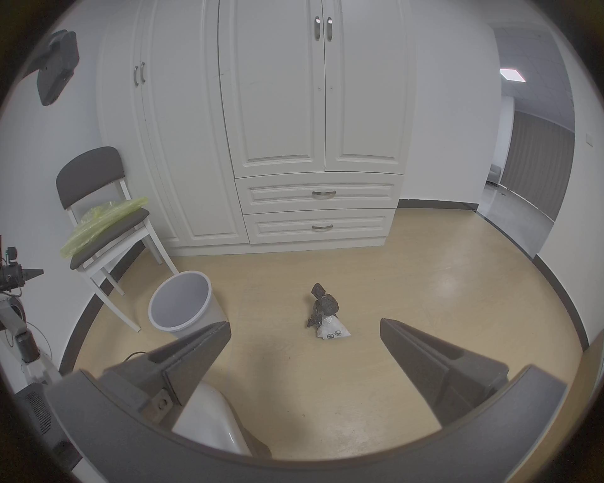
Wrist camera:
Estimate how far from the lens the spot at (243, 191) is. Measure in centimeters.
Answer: 70 centimeters
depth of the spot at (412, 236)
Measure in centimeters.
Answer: 103 centimeters
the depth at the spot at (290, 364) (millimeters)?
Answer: 468 millimeters
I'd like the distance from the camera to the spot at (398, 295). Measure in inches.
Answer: 26 inches
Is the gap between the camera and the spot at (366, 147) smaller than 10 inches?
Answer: no
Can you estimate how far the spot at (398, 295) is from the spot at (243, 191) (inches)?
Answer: 34 inches
